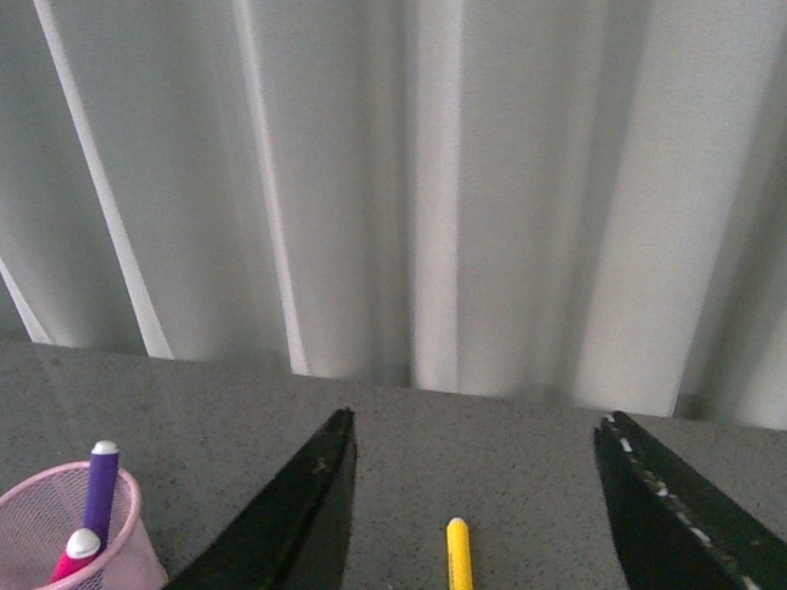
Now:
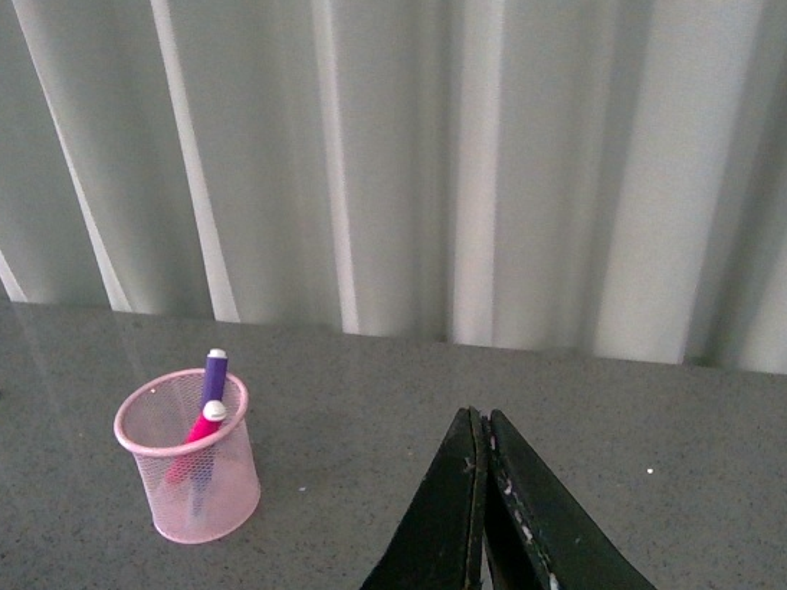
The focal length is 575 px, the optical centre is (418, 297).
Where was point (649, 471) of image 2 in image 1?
hidden
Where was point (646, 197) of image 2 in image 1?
[636, 235]
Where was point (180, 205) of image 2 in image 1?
[99, 225]
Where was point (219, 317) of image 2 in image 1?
[151, 352]
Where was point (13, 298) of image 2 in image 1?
out of view
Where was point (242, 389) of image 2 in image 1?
[133, 493]
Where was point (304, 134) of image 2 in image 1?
[236, 148]
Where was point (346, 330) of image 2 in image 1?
[293, 369]
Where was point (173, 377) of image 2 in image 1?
[53, 474]
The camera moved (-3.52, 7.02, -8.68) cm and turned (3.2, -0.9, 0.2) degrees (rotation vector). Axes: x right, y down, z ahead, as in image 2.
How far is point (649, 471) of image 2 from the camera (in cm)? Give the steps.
In image 1: hidden, so can't triangulate
Depth: about 47.9 cm
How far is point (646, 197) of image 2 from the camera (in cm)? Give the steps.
In image 1: (636, 235)
Lens distortion: small
Corrected for the turn = (636, 235) rotated by (-3.2, 0.9, -0.2) degrees = (645, 266)
Disparity in y = 266 - 197 = 69 px
Pixels from centre = 266 - 297 = -31 px
Depth = (focal length * move down - pixels from centre * move ahead) / disparity = (575 * 7.02 - (-31) * (-8.68)) / 69 = (4036.5 - 269.08) / 69 = 3767.42 / 69 = 54.6 cm
